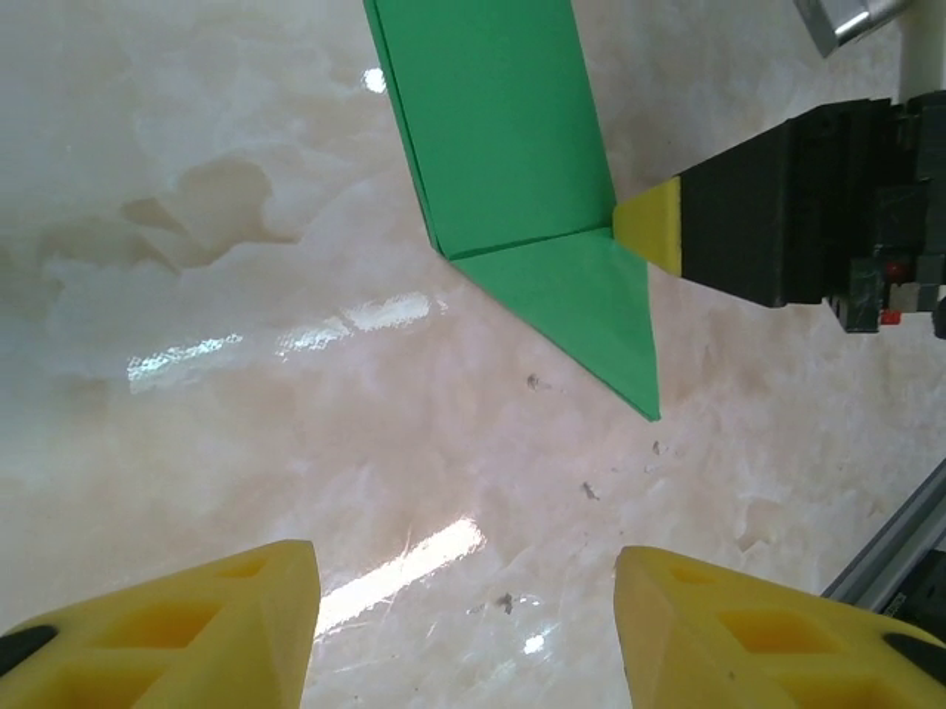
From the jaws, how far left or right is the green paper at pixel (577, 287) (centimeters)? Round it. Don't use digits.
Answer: right by four centimetres
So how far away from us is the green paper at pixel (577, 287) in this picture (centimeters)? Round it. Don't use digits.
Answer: twenty-four centimetres
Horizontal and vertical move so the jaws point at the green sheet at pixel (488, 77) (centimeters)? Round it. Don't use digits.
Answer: right by one centimetre / up by seven centimetres
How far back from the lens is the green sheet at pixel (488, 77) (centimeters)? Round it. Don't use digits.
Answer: twenty-two centimetres
